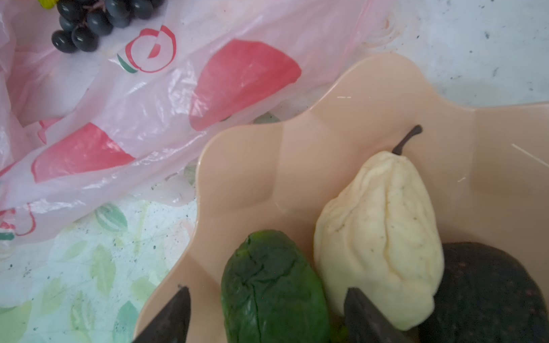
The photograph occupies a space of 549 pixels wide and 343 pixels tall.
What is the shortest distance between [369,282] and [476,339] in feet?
0.182

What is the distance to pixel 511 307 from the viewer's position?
0.107 metres

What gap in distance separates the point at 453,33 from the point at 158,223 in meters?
0.279

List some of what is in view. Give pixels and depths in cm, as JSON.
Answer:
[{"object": "peach dish", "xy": [300, 154], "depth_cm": 13.8}]

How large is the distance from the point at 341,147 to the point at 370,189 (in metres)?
0.031

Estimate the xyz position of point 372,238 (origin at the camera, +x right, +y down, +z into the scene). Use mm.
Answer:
(45, 29, 107)

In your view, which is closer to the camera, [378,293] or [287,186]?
[378,293]

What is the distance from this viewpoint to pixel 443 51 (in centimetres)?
18.5

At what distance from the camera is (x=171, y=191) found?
18.5cm

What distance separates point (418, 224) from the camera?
11.2cm

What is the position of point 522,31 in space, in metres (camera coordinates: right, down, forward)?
(0.196, -0.103, 0.183)

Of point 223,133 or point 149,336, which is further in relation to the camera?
point 223,133

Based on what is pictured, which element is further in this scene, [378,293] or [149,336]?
[378,293]

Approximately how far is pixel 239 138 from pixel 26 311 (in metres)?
0.229

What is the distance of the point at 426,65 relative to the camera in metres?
0.185

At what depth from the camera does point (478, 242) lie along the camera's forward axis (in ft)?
0.464

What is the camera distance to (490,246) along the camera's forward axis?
0.454 ft

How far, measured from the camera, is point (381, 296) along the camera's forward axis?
0.344 feet
